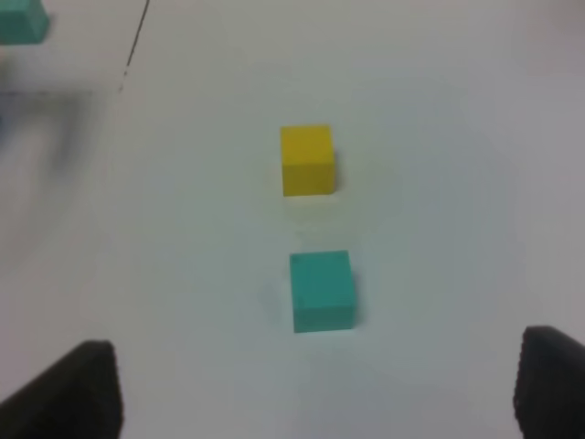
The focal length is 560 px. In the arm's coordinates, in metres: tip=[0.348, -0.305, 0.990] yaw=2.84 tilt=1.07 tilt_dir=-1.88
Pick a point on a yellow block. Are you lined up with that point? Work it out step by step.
Yellow block: pixel (308, 160)
Where the gripper would land, going straight down: below the picture
Error right in the picture ≈ 0.018 m
Error up in the picture ≈ 0.238 m
Picture right, in the arm's axes = (cos(yaw), sin(yaw)) = (cos(2.84), sin(2.84)) = (-0.955, 0.297)
Picture up, in the arm's axes = (-sin(yaw), cos(yaw)) = (-0.297, -0.955)
Move = error right · picture right + error up · picture up = 0.018 · (-0.955, 0.297) + 0.238 · (-0.297, -0.955) = (-0.088, -0.222) m
New position = tip + move = (0.348, -0.305) + (-0.088, -0.222) = (0.260, -0.527) m
Distance to move = √((-0.088)² + (-0.222)²) = 0.239 m
Lined up (within 0.02 m)? 0.239 ≥ 0.02, so no
